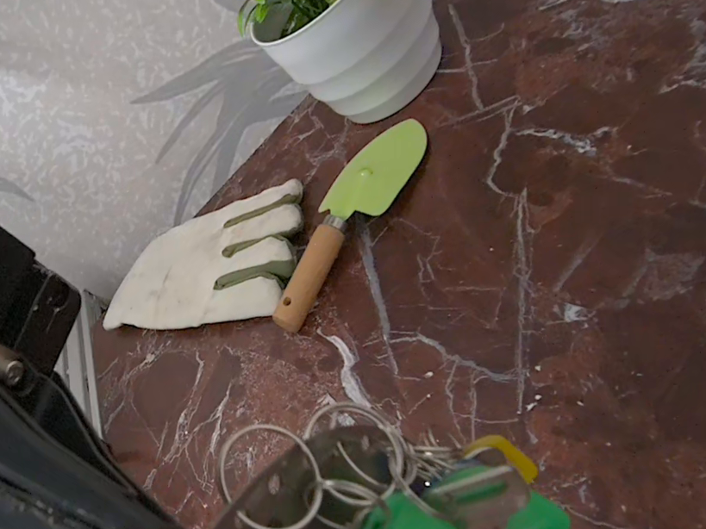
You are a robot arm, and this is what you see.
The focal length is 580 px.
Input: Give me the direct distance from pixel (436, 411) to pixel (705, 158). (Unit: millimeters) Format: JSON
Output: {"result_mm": 179}
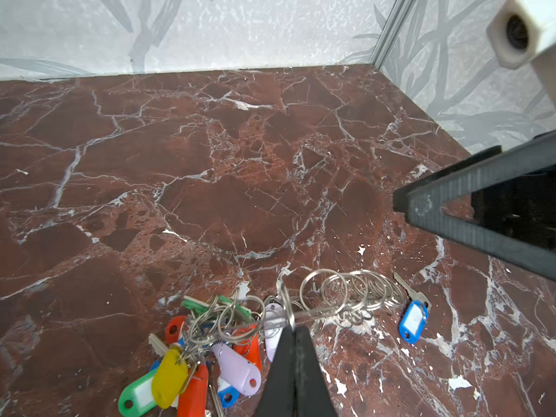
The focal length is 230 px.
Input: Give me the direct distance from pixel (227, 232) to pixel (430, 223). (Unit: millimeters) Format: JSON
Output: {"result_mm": 212}
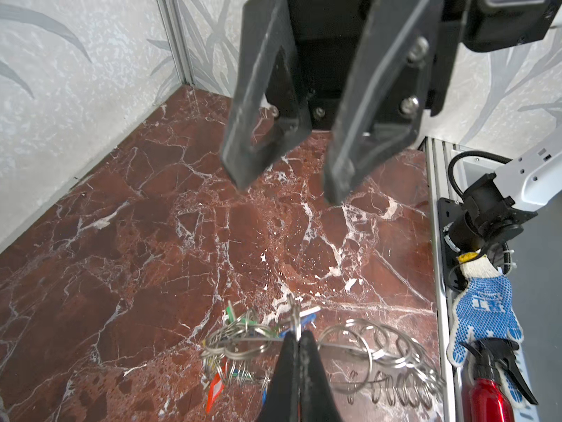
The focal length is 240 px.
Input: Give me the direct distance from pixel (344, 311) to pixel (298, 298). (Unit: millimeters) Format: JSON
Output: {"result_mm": 76}
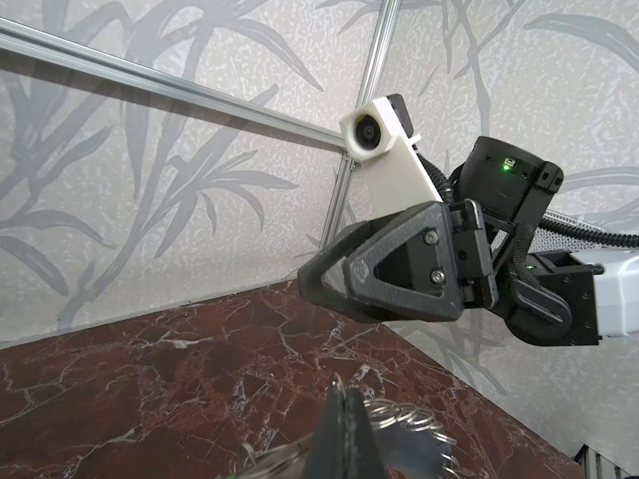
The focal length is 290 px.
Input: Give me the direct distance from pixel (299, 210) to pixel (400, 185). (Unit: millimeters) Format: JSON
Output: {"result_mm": 629}
